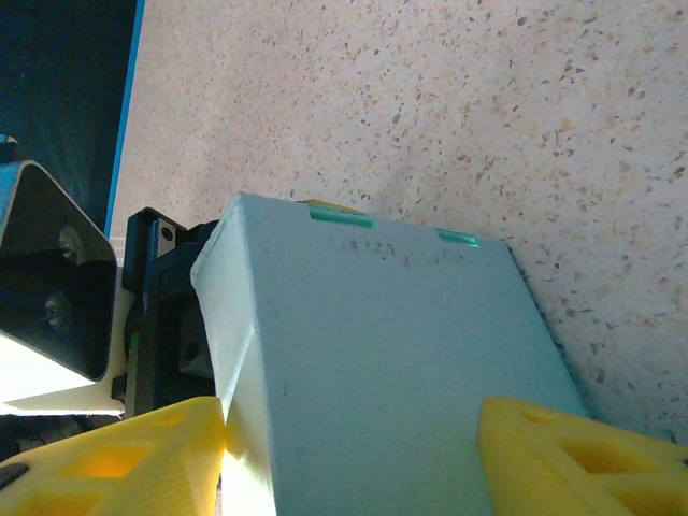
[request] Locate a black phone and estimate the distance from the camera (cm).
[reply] black phone not found
